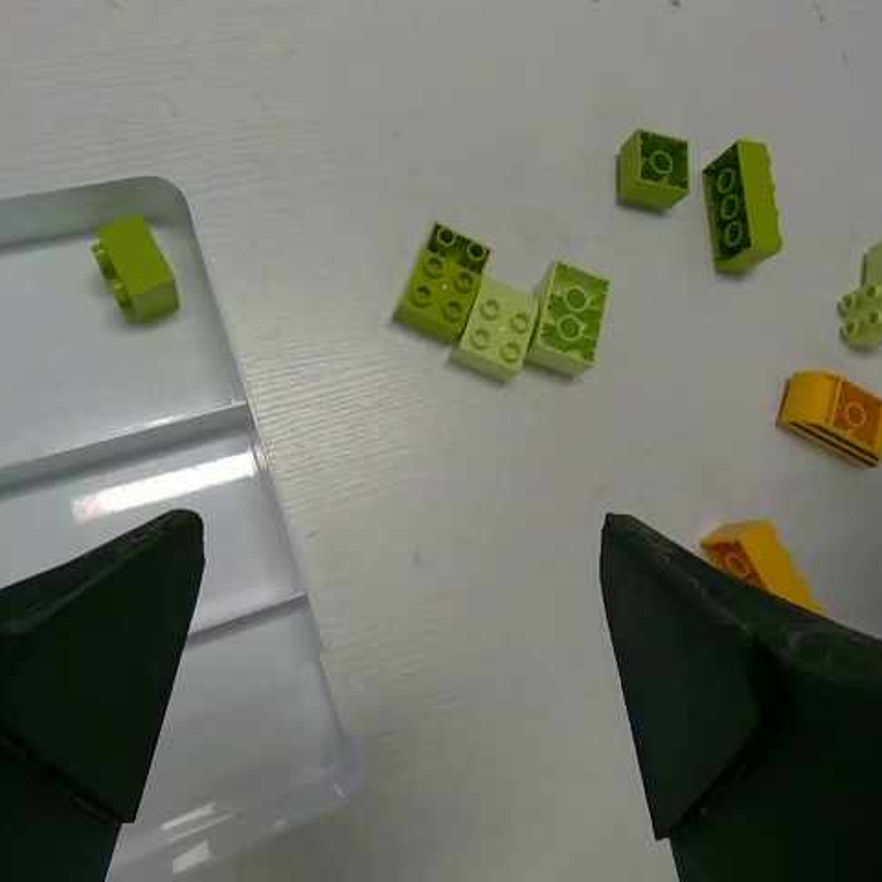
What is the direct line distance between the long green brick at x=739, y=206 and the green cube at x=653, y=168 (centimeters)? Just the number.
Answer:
5.4
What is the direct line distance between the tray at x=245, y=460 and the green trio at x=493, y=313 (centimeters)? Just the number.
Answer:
13.5
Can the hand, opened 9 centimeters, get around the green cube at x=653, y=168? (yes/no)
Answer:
yes
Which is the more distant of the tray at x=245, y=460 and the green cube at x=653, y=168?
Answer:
green cube
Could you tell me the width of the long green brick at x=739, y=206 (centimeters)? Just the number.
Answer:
3.8
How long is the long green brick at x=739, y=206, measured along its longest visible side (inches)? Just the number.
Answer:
2.8
